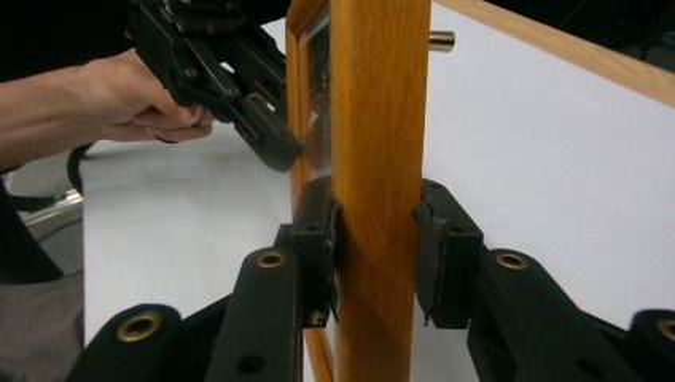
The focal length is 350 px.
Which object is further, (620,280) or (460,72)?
(460,72)

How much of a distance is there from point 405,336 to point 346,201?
0.041 m

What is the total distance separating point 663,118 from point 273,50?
0.336m

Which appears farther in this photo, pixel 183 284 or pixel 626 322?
pixel 183 284

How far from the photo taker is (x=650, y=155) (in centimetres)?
27.5

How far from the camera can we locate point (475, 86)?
36.4 centimetres

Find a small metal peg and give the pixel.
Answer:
(440, 40)

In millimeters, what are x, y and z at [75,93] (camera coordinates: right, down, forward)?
(-181, -68, 238)

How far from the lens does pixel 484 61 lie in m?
0.396

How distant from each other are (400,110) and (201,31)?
0.554ft

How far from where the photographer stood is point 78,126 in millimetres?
259

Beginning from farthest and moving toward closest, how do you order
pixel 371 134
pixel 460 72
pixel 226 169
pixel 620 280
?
pixel 460 72 > pixel 226 169 > pixel 620 280 > pixel 371 134

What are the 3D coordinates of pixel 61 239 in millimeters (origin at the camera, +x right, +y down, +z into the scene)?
(-841, 150, 1048)

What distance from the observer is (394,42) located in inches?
3.03

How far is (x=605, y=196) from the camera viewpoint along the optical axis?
0.254 meters

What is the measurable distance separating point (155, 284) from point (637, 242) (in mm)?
331

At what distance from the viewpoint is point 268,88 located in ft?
0.732

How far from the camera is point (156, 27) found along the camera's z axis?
0.603ft
